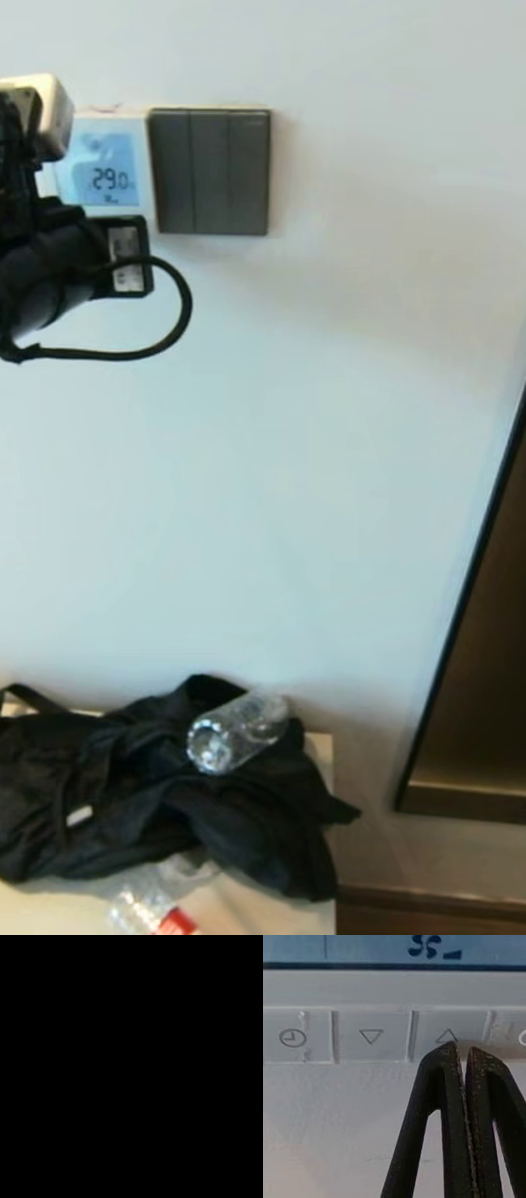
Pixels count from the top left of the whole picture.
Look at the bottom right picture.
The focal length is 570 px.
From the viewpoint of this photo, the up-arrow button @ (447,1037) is 11 cm away.
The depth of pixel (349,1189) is 19 cm.
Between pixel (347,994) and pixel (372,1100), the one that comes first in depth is pixel (347,994).
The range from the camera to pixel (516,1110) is 11 cm.
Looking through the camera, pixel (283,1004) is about 10 cm away.
